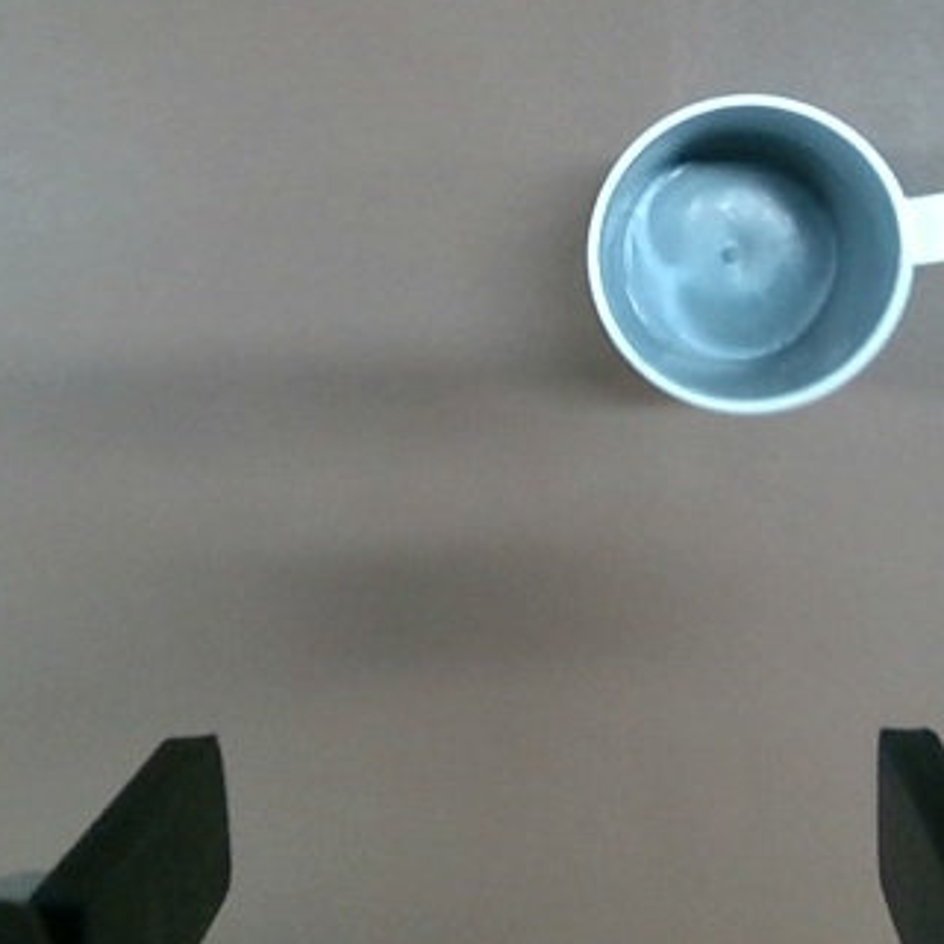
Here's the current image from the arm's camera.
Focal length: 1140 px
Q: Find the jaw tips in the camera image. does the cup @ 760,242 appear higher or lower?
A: higher
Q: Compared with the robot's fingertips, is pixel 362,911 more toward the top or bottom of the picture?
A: bottom
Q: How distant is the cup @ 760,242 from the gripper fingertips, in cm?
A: about 23.4 cm
